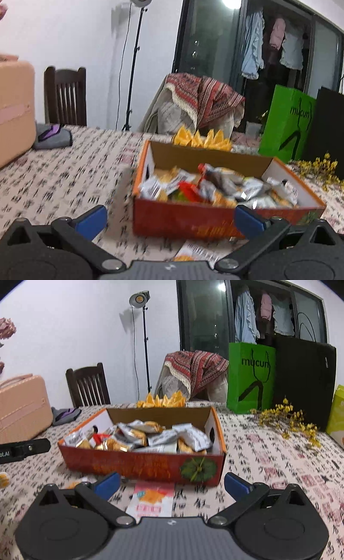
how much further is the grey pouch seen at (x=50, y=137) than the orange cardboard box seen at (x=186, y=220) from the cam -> Around 268 millimetres deeper.
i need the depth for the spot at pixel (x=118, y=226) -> Maybe 271 millimetres.
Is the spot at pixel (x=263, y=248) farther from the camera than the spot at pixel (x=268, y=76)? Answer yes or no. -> No.
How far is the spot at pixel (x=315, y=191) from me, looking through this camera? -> Approximately 472 millimetres.
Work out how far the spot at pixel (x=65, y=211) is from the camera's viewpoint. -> Maybe 273 millimetres.
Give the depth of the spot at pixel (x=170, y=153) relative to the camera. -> Maybe 459 millimetres.
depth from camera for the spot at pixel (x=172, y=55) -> Looks like 1875 millimetres.
